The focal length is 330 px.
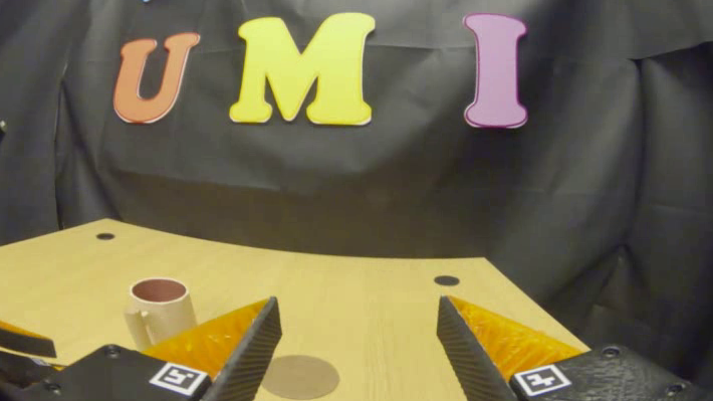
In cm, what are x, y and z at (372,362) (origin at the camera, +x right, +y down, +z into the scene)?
(1.8, 24.2, 37.2)

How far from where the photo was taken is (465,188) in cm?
70.8

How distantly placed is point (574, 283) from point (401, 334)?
0.573 meters

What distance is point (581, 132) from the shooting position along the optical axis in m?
0.633

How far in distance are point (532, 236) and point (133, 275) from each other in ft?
2.973

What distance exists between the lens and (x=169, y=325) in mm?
303

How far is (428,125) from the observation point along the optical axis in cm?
67.8

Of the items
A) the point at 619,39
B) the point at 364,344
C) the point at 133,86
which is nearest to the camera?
the point at 364,344

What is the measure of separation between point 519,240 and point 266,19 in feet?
3.064

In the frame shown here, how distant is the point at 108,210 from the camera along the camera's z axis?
32.97 inches

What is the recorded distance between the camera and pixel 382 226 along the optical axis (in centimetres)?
75.4

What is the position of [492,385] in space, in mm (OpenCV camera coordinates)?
(42, 70, 81)

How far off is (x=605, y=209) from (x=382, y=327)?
2.087 feet

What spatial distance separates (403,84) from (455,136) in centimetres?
18.0

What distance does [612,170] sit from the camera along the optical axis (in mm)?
617

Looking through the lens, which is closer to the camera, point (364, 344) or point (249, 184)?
point (364, 344)

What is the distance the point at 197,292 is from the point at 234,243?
28.9 centimetres

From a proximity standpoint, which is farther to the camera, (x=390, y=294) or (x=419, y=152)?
(x=419, y=152)

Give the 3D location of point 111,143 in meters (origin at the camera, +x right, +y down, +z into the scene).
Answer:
(-0.782, -0.172, 0.789)

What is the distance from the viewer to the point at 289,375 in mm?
336

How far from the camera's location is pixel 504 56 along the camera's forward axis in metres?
0.630

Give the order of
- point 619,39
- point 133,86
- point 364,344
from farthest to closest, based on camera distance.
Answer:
point 133,86, point 619,39, point 364,344
